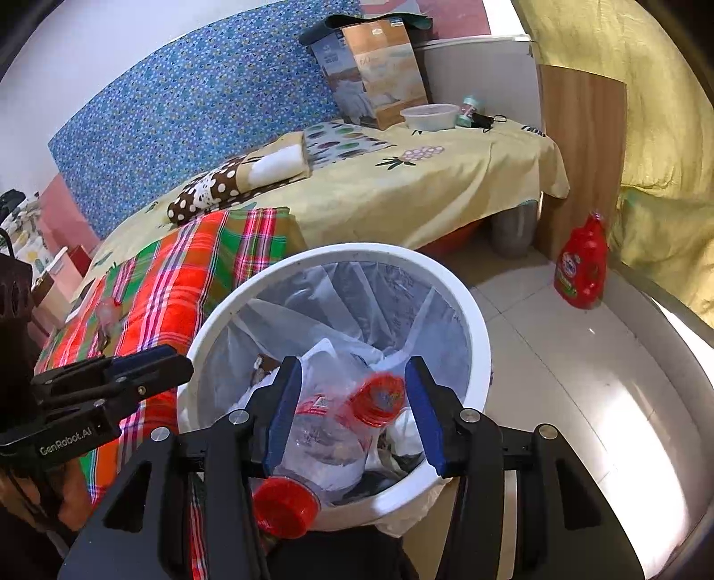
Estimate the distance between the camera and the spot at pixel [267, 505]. 92 millimeters
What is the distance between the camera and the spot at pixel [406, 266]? 235 millimeters
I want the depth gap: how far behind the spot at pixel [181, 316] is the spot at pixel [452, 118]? 522 millimeters
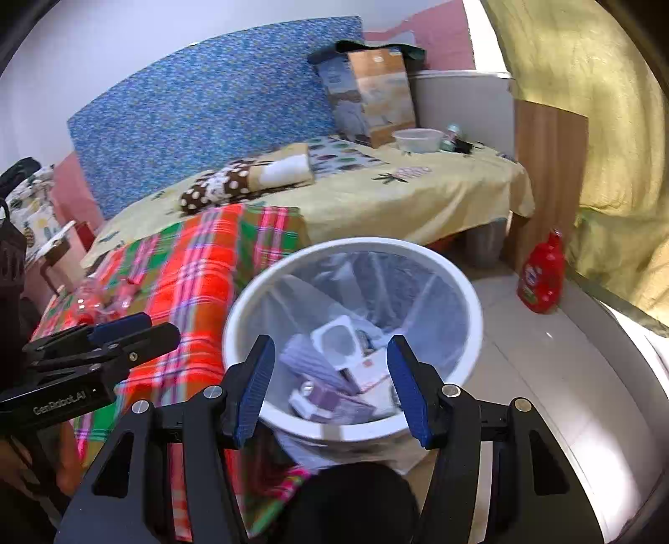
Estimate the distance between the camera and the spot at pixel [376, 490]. 162 millimeters
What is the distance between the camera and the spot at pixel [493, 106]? 647 millimeters
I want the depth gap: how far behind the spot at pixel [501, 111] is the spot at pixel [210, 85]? 399 millimeters
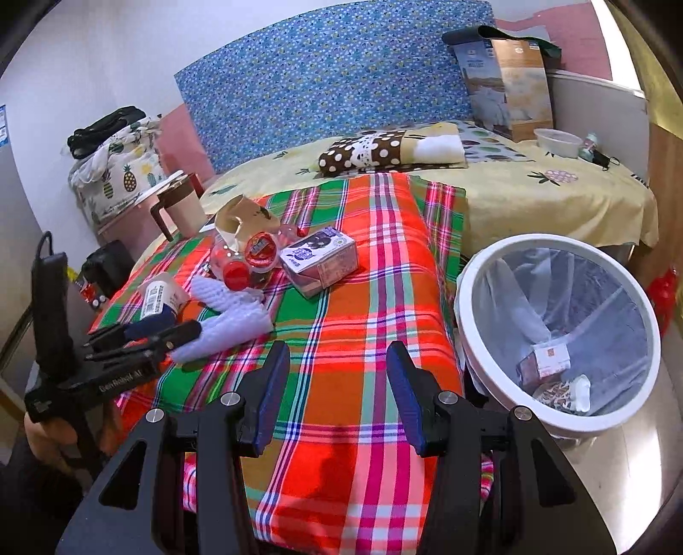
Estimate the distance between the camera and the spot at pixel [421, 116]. 1178 millimeters
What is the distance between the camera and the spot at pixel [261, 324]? 230 millimeters
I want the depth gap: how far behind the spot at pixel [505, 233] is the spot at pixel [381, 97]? 615 millimeters
